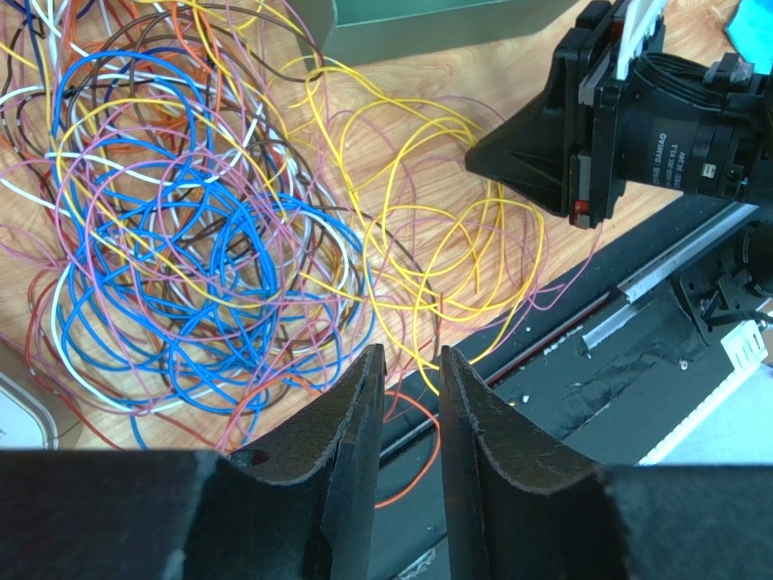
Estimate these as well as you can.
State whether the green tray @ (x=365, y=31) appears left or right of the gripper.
Left, that's it.
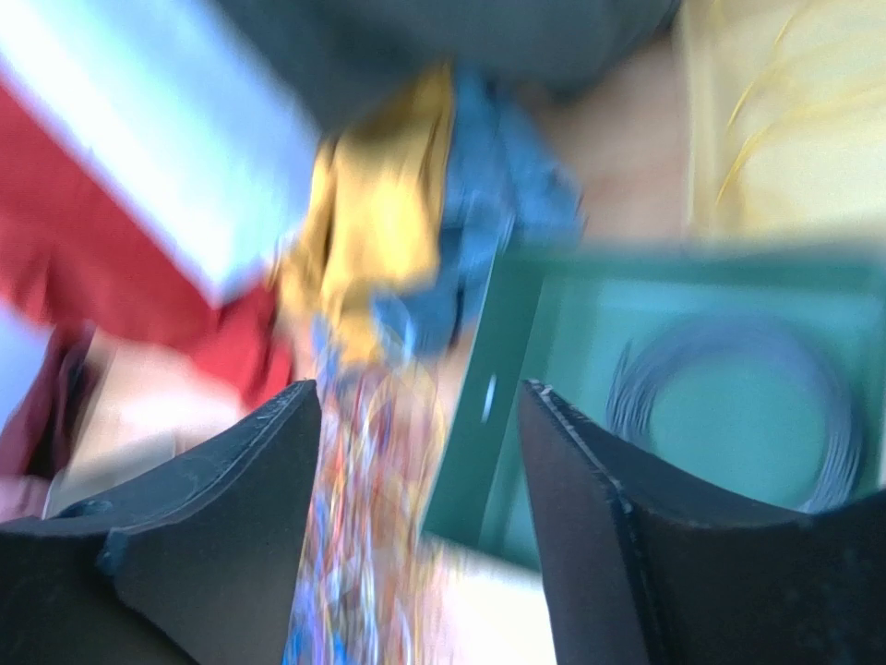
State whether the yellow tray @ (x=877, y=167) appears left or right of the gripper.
Right, that's it.
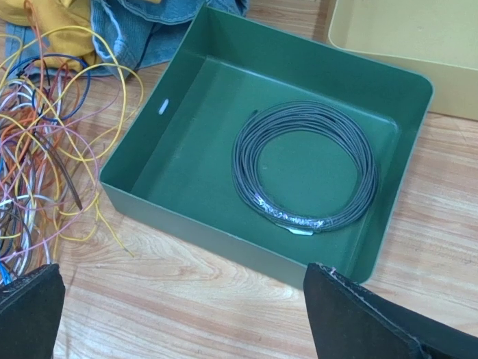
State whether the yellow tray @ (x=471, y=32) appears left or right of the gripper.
Right, that's it.
